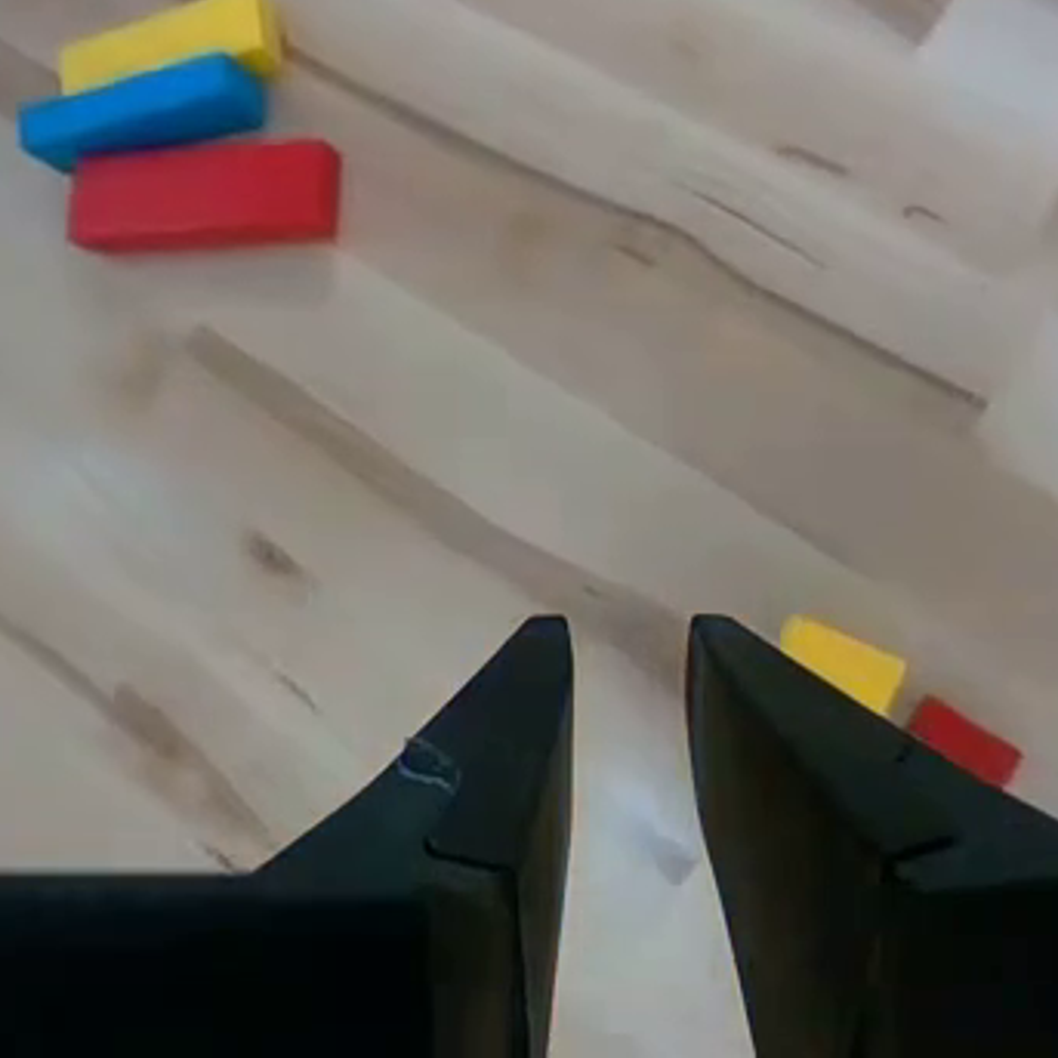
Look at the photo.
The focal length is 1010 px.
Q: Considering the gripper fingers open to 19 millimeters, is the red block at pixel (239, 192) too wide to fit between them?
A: Yes
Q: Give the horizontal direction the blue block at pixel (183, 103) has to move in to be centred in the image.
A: right
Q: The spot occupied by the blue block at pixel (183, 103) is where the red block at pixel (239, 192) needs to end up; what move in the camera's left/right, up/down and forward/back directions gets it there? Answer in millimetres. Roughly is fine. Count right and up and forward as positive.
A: (-17, 28, -1)
